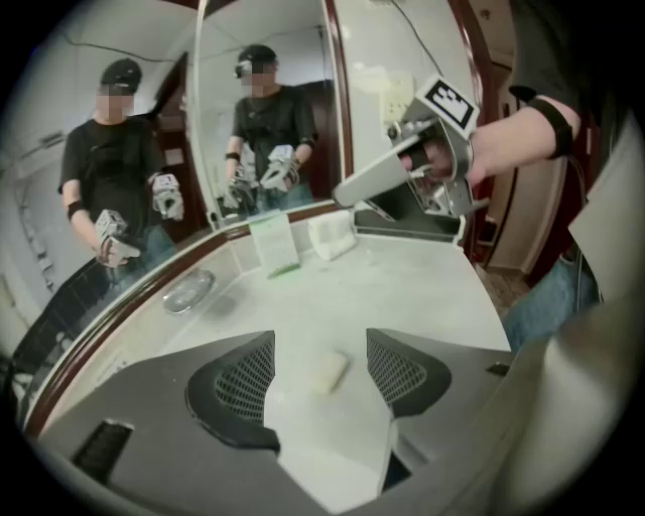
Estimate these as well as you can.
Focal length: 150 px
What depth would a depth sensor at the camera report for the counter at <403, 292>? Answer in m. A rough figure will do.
Around 0.29 m.
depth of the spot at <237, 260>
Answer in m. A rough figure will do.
Around 0.37 m.
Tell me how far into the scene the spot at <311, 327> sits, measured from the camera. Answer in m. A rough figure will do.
Around 0.25 m.
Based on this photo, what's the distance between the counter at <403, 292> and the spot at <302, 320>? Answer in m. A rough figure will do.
Around 0.21 m.
